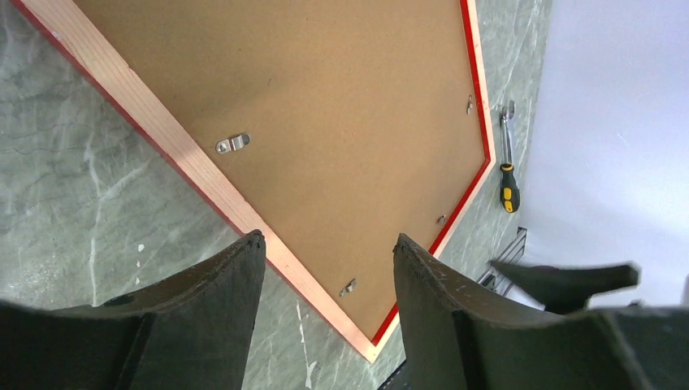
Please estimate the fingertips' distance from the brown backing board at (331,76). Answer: ~153 mm
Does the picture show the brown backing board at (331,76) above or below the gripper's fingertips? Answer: above
